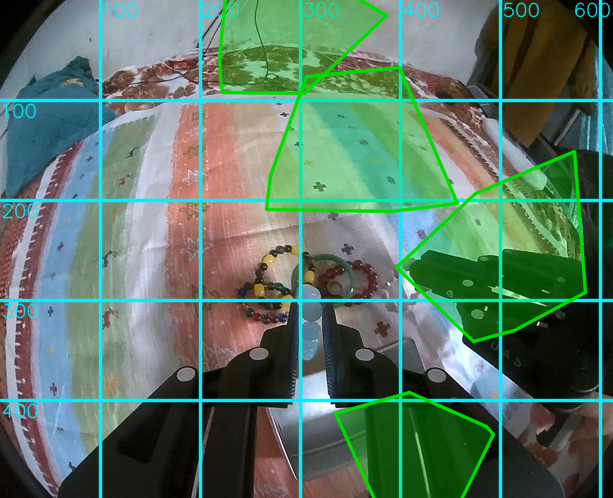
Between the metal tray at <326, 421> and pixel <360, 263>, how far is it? ~197 mm.
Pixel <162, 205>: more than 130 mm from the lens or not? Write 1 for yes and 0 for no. 1
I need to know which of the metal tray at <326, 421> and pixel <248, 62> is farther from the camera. Pixel <248, 62>.
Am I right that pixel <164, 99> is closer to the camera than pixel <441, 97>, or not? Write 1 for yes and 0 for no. 1
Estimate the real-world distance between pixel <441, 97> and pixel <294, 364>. ~1141 mm.
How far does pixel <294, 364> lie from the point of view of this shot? ~76 mm.
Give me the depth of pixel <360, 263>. ~301 mm.
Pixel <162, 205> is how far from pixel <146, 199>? ~38 mm.
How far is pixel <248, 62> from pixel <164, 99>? ~310 mm.
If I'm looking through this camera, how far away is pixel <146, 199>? ~290 mm.
